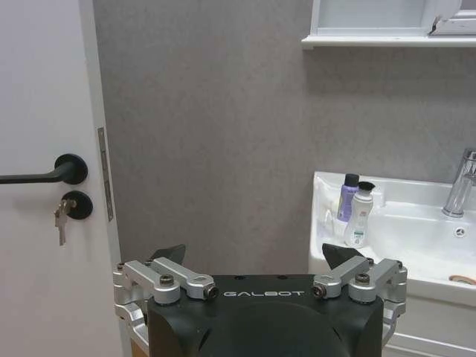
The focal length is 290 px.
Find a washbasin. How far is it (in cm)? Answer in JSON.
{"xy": [410, 230], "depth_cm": 81.5}
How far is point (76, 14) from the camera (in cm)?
41.4
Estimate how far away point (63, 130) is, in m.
0.466
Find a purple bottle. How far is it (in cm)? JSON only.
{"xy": [349, 181], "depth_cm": 74.0}
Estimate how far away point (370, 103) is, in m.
0.858
